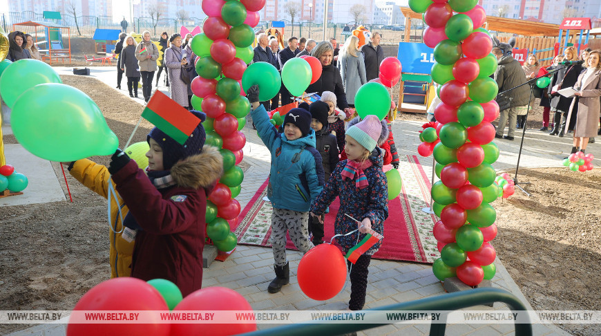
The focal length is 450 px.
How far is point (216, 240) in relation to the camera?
4781 mm

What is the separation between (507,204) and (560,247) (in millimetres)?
1603

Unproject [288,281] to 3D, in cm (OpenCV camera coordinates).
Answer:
(-12, 110, 438)

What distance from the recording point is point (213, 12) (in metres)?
4.27

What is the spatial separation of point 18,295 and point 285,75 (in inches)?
137

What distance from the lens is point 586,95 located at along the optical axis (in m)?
9.21

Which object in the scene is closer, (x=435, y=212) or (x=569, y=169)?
(x=435, y=212)

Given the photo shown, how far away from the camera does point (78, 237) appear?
17.6 feet

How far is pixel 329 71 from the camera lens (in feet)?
22.9

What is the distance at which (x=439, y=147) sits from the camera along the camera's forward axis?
4270 mm

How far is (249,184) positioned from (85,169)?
5.13 metres

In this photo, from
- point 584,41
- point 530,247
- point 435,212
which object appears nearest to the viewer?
point 435,212

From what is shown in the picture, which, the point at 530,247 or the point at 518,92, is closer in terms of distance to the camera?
the point at 530,247

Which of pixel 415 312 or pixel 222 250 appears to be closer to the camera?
pixel 415 312

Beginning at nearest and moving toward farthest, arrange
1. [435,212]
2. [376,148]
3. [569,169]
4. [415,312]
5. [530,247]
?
1. [415,312]
2. [376,148]
3. [435,212]
4. [530,247]
5. [569,169]

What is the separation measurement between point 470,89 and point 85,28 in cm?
6025

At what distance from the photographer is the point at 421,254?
522 centimetres

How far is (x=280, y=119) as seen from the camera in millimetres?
5172

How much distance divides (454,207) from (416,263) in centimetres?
106

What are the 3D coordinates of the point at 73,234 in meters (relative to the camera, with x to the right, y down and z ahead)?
(-2.75, 0.80, 5.44)

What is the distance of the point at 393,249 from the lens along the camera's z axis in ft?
17.4

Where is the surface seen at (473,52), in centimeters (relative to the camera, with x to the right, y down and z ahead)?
(150, -100, 390)

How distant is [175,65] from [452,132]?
939 centimetres
